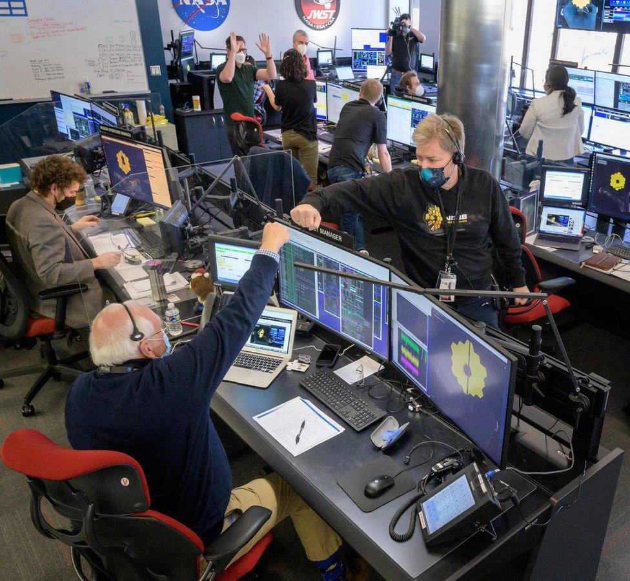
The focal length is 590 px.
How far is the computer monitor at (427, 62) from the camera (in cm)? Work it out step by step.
Edge pixels: (427, 53), (427, 71)
Real span ~ 26.8 cm
Apparent span = 71 - 53 = 18 px
Distance = focal length * real span / apparent span = 590 * 26.8 / 18 = 878.4 cm
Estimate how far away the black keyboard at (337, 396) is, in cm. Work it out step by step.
Edge pixels: (309, 374), (374, 423)
Real span ~ 30.4 cm
Apparent span = sqrt((374 - 309)**2 + (423 - 374)**2) = 81 px
Distance = focal length * real span / apparent span = 590 * 30.4 / 81 = 221.4 cm
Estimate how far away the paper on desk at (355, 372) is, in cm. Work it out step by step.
Edge pixels: (334, 373), (383, 366)
Real span ~ 20.0 cm
Apparent span = sqrt((383 - 334)**2 + (373 - 366)**2) = 49 px
Distance = focal length * real span / apparent span = 590 * 20.0 / 49 = 240.8 cm
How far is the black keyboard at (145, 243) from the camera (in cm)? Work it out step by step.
Edge pixels: (127, 230), (168, 255)
Real span ~ 29.8 cm
Apparent span = sqrt((168 - 127)**2 + (255 - 230)**2) = 48 px
Distance = focal length * real span / apparent span = 590 * 29.8 / 48 = 366.3 cm
